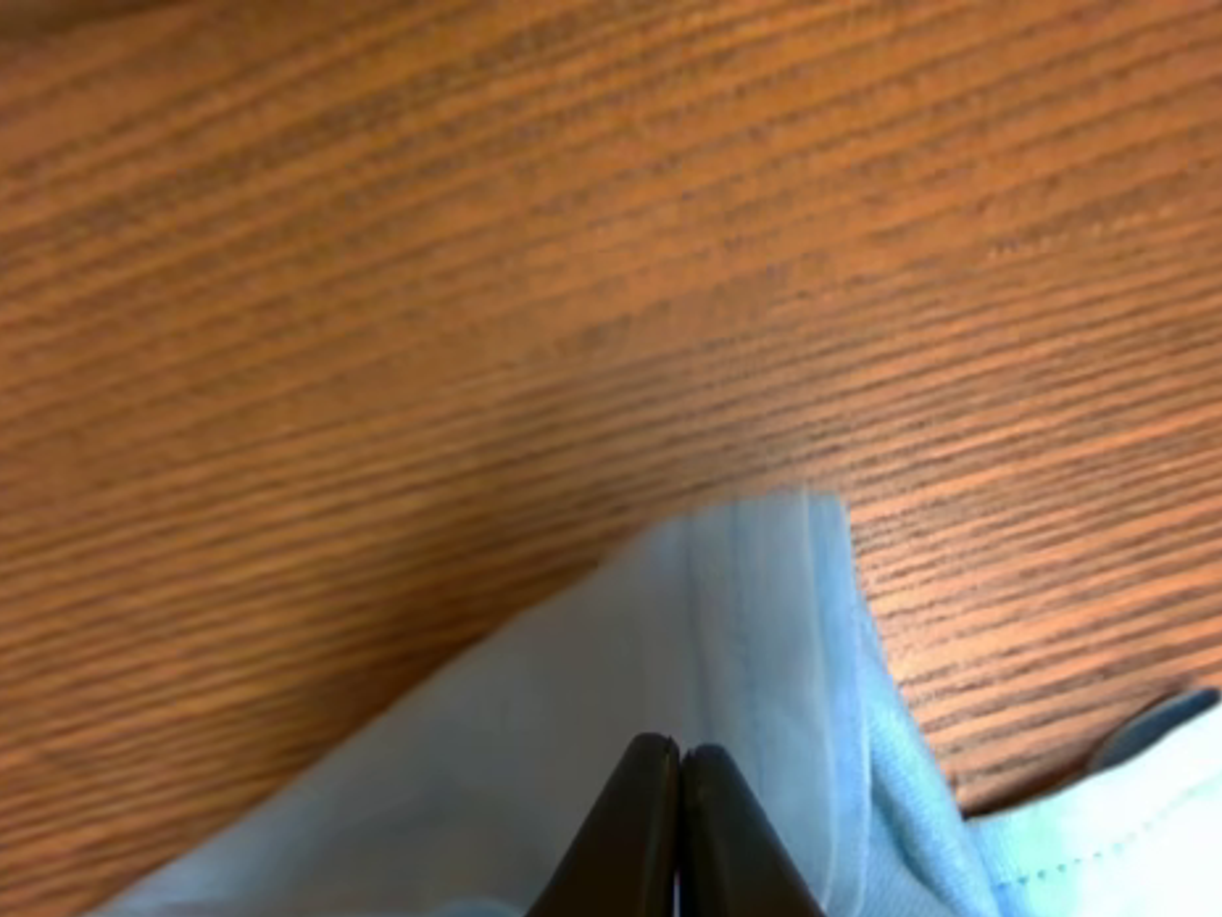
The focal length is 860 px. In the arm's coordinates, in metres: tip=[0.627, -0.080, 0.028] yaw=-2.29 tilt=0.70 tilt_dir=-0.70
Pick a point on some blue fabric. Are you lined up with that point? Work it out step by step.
Blue fabric: pixel (709, 644)
Going straight down, the gripper lands at: (682, 759)
Error right in the picture ≈ 0.003 m
Error up in the picture ≈ 0.016 m
Picture right, in the arm's axes = (cos(yaw), sin(yaw)) = (cos(-2.29), sin(-2.29)) = (-0.659, -0.752)
Picture up, in the arm's axes = (-sin(yaw), cos(yaw)) = (0.752, -0.659)
Move = error right × picture right + error up × picture up = 0.003 × (-0.659, -0.752) + 0.016 × (0.752, -0.659) = (0.010, -0.013) m
New position = tip + move = (0.627, -0.080) + (0.010, -0.013) = (0.637, -0.093) m
Distance to move = √(0.010² + (-0.013)²) = 0.016 m
Lined up (within 0.02 m)? 0.016 < 0.02, so yes
